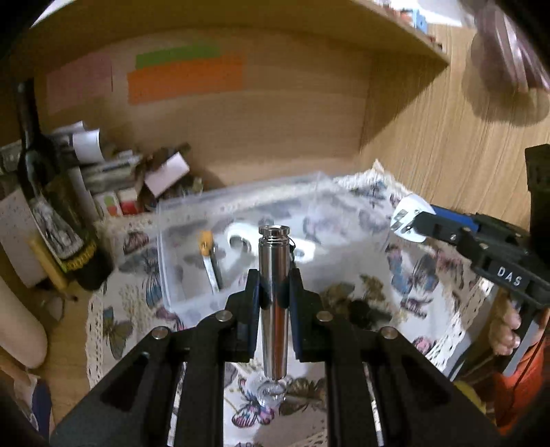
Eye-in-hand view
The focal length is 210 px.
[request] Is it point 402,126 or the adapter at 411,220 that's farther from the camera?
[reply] point 402,126
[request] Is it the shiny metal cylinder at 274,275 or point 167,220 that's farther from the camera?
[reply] point 167,220
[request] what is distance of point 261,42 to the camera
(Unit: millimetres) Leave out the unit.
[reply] 276
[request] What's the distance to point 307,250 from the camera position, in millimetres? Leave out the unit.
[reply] 255
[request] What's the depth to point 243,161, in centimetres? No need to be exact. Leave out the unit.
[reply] 41
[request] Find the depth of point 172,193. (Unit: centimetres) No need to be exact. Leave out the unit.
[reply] 30
